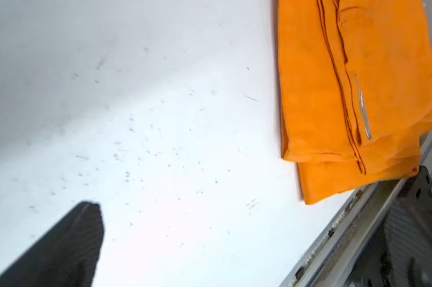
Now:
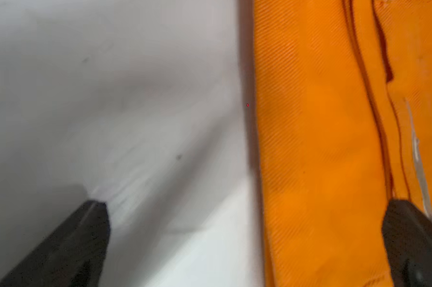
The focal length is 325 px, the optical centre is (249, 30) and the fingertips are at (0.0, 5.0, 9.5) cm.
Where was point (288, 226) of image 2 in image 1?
[292, 108]
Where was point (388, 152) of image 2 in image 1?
[344, 97]
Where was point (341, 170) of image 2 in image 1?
[319, 97]
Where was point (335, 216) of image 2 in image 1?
[315, 114]
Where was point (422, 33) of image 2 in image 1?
[365, 42]
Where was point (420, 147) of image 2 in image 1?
[365, 101]
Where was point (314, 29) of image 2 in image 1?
[305, 29]
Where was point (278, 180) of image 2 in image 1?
[288, 88]
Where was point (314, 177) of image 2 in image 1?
[305, 94]
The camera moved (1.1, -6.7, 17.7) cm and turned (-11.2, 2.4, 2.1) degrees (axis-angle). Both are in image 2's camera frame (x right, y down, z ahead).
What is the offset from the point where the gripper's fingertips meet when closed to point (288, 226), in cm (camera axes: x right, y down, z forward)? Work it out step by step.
Same point in image 1: (292, 108)
Lens distortion: small
Corrected for the turn = (292, 108) rotated by (11.2, -2.4, -2.1) degrees = (279, 42)
Shift in y = 42 - 226 = -184 px
Pixels from centre = 42 - 30 = 12 px
Depth = (focal length × move down - pixels from centre × move ahead) / shift = (325 × (-6.7) - 12 × 17.7) / (-184) = (-2177.5 - 212.4) / (-184) = -2389.9 / (-184) = 13.0 cm
Right of the camera ≈ 1.6 cm
Down from the camera ≈ 7.4 cm
From the fingertips = (right, down, depth) - fingertips = (1.6, 7.4, 13.0) - (0.0, 5.0, 9.5) = (1.6, 2.4, 3.5) cm
Between the fingers? no
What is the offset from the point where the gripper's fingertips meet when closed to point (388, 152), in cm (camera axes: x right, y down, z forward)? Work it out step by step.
Same point in image 1: (344, 97)
Lens distortion: small
Corrected for the turn = (344, 97) rotated by (11.2, -2.4, -2.1) degrees = (329, 29)
Shift in y = 29 - 152 = -123 px
Pixels from centre = 29 - 30 = -1 px
Depth = (focal length × move down - pixels from centre × move ahead) / shift = (325 × (-6.7) - (-1) × 17.7) / (-123) = (-2177.5 - (-17.7)) / (-123) = -2159.8 / (-123) = 17.6 cm
Right of the camera ≈ 7.6 cm
Down from the camera ≈ 6.3 cm
From the fingertips = (right, down, depth) - fingertips = (7.6, 6.3, 17.6) - (0.0, 5.0, 9.5) = (7.6, 1.3, 8.1) cm
Between the fingers? no
